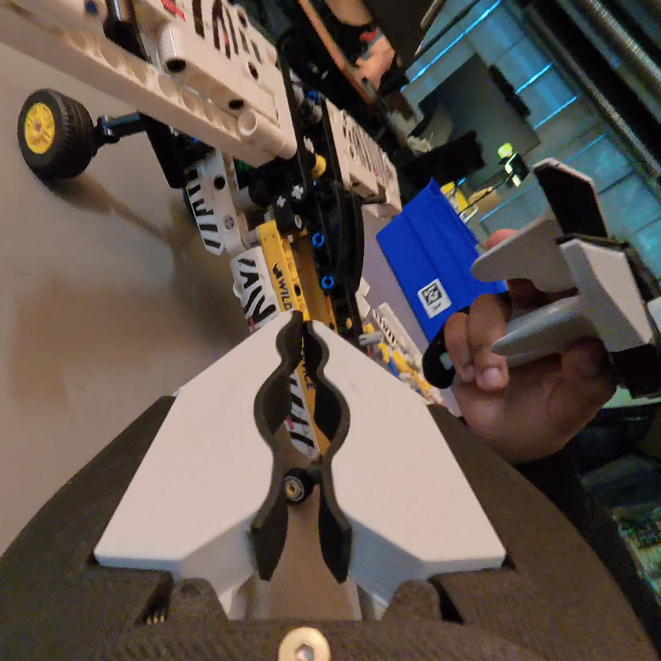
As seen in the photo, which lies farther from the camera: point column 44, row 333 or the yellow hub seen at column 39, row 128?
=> the yellow hub seen at column 39, row 128
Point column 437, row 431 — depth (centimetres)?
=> roughly 8.7 cm
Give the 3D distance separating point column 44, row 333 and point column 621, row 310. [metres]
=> roughly 0.202 m
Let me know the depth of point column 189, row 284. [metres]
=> roughly 0.215 m
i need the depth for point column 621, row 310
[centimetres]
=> roughly 16.5 cm
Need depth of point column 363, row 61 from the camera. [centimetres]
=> roughly 272.8 cm
